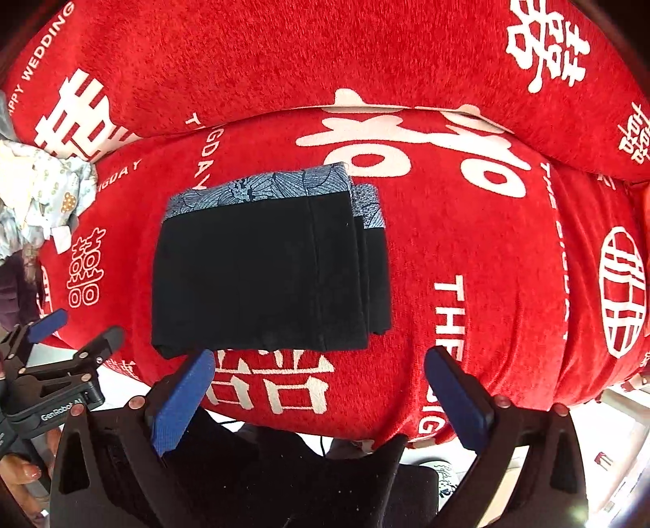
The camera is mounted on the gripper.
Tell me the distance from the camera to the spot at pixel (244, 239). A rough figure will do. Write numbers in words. Two hundred fifty-six millimetres
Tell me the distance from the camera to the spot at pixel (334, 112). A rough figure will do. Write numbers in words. Three hundred forty millimetres
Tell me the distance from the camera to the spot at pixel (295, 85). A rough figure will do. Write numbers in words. Two hundred seventy-four millimetres
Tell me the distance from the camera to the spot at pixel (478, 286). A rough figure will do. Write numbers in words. Two hundred sixty-nine millimetres
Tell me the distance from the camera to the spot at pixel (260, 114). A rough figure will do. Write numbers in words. Three hundred thirty-five millimetres
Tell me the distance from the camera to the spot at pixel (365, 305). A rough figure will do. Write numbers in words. Two hundred thirty-four millimetres
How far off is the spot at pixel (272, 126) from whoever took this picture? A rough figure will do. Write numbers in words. Three hundred fifty millimetres
